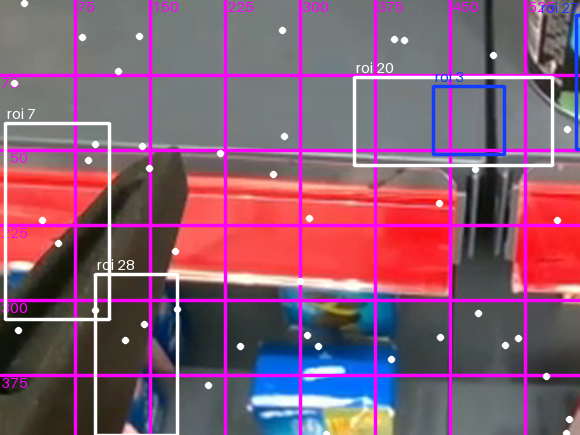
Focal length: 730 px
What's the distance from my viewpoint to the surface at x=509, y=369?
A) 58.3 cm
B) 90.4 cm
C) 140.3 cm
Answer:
A) 58.3 cm
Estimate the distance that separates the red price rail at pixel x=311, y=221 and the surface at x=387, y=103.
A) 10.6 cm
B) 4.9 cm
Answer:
B) 4.9 cm
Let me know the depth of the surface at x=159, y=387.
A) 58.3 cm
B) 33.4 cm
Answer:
A) 58.3 cm
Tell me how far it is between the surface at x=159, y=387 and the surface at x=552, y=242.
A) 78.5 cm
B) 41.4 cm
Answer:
B) 41.4 cm
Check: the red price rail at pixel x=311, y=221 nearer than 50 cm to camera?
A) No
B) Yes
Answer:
B) Yes
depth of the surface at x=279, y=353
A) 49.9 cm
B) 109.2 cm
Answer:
A) 49.9 cm
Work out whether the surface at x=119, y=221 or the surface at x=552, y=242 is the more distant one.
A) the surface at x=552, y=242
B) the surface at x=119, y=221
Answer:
A) the surface at x=552, y=242
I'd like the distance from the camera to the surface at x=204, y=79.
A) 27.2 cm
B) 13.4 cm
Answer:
A) 27.2 cm
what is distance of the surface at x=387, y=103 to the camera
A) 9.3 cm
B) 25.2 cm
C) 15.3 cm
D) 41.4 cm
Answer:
B) 25.2 cm
